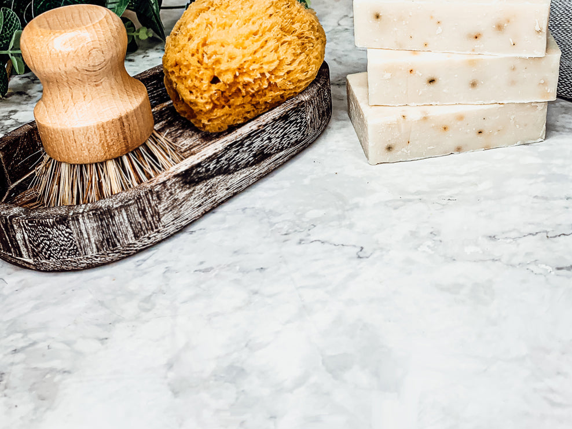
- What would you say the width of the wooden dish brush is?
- 5 cm
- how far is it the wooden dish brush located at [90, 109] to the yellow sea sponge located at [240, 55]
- 8 cm
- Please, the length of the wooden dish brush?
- 9 cm
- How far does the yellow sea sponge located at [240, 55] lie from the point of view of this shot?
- 49 cm
